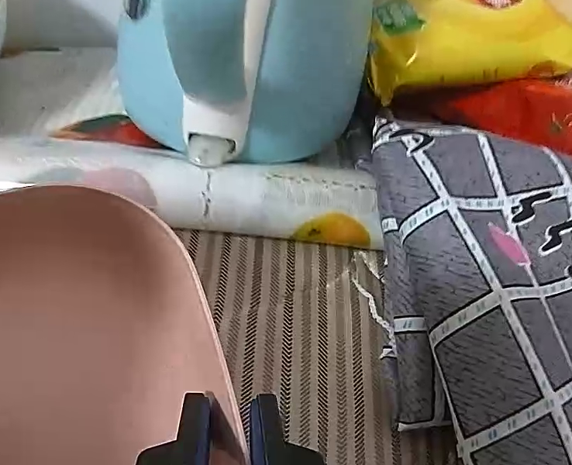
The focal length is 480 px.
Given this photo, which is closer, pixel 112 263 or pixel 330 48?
pixel 112 263

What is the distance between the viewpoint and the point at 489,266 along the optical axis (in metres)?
0.17

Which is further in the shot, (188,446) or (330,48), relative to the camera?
(330,48)

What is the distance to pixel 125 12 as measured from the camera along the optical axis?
0.741 ft

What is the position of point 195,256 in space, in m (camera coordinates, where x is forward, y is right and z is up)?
(0.226, -0.043, -0.012)

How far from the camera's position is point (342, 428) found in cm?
18.3

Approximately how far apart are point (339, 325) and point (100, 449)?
0.394 ft

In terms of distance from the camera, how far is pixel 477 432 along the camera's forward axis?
0.15m

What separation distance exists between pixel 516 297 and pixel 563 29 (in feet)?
0.63

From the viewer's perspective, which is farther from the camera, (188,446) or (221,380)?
(221,380)

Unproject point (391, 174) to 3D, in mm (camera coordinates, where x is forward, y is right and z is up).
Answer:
(202, 45, 25)

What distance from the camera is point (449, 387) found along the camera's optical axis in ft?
0.55

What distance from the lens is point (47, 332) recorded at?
5.67 inches

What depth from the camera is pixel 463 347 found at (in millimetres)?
164

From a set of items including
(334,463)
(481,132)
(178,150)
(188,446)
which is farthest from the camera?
(178,150)

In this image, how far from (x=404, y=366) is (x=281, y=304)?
0.06 m

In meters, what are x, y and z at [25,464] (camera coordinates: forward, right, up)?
(0.130, -0.087, -0.077)

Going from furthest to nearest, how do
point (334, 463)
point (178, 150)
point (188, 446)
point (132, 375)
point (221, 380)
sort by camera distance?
point (178, 150) > point (334, 463) > point (132, 375) > point (221, 380) > point (188, 446)

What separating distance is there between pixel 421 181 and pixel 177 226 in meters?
0.11

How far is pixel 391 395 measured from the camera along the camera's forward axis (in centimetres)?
19.4

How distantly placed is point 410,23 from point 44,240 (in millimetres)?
240

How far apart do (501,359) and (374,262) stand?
99mm
